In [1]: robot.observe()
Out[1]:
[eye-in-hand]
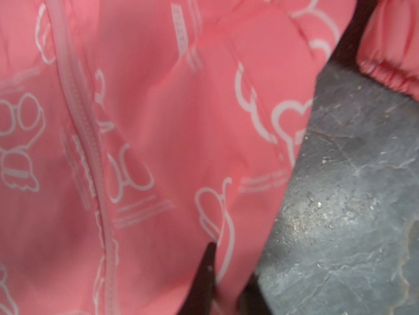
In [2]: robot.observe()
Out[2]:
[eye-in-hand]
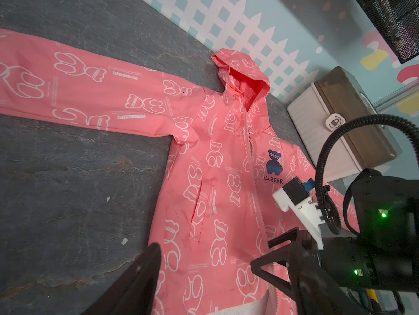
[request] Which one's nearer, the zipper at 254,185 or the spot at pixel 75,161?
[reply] spot at pixel 75,161
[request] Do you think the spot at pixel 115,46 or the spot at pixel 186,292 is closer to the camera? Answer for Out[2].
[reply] spot at pixel 186,292
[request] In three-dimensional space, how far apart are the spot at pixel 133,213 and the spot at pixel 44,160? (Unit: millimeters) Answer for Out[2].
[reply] 129
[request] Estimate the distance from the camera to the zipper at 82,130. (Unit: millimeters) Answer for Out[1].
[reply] 123
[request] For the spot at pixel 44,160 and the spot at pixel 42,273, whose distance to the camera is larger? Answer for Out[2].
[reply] spot at pixel 44,160
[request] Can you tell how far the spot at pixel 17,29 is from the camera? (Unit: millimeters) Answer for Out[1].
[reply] 129
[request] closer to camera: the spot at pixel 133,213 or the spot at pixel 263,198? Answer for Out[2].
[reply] spot at pixel 133,213
